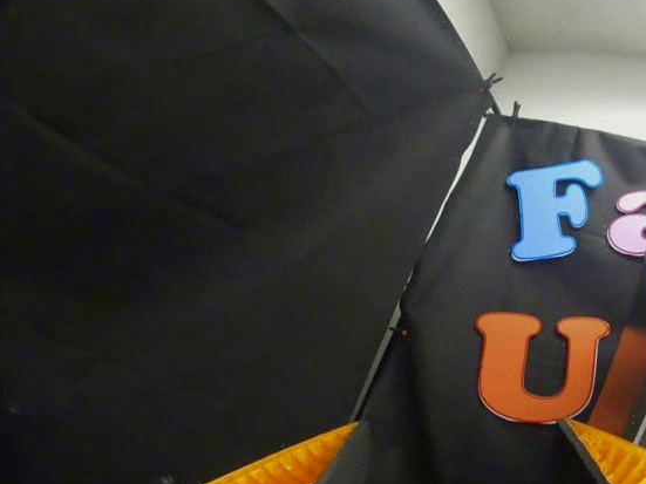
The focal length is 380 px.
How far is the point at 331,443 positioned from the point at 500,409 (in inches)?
27.91

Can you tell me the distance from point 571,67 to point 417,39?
1341mm

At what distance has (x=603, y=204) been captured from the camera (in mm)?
717

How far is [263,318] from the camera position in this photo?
65.0 centimetres

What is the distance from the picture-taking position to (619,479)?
0.066 m

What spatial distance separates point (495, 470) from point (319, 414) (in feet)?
1.352

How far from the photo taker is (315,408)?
760 millimetres

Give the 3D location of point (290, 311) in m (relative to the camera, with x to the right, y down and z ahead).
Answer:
(-0.065, 0.140, 0.685)

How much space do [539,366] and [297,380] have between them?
51.7cm

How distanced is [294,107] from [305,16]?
17.5cm

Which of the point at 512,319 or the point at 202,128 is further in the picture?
the point at 512,319

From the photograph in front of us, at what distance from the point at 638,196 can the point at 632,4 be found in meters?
1.282

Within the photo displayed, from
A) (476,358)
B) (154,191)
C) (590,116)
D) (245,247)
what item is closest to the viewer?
(154,191)

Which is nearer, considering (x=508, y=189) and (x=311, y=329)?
(x=311, y=329)

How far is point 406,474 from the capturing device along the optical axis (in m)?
0.715

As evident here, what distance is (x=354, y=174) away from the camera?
72.0 cm

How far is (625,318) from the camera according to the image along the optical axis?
0.594 meters

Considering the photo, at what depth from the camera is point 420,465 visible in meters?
0.704

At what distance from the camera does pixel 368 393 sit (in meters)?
0.859

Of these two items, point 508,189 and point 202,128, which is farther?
point 508,189

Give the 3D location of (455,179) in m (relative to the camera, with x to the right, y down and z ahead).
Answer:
(0.353, -0.197, 0.967)

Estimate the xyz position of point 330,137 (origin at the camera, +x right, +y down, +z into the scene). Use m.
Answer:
(0.003, -0.211, 0.659)

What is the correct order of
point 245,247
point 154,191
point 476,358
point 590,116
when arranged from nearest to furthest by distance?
point 154,191 → point 245,247 → point 476,358 → point 590,116
